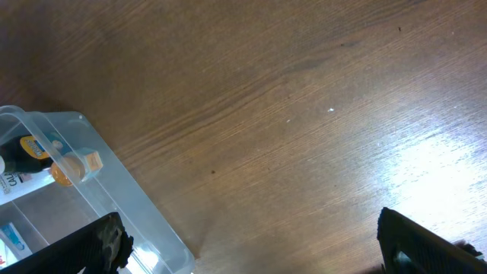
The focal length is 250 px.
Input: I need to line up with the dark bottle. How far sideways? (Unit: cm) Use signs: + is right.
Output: -27.1
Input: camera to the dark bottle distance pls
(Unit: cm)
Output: 30.5
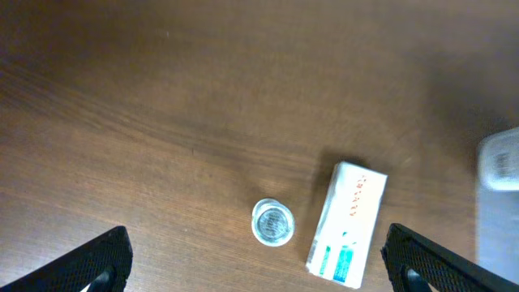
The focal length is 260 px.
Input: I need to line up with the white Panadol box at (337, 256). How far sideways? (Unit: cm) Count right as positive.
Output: 8.1
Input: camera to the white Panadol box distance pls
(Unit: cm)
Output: 27.1
